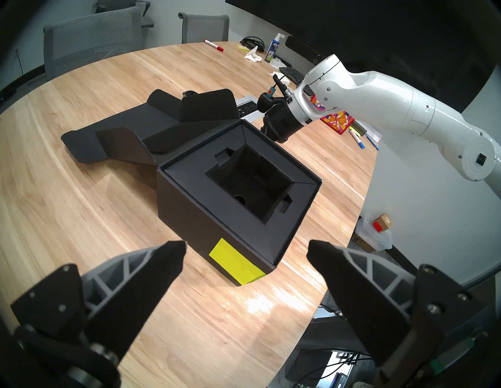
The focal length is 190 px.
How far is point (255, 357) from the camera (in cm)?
29.4
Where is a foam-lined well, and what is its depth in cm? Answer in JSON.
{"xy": [249, 184], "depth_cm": 41.2}
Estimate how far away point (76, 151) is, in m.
0.358
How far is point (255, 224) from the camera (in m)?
0.272
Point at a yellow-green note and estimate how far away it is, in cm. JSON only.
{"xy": [236, 260], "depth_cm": 28.1}
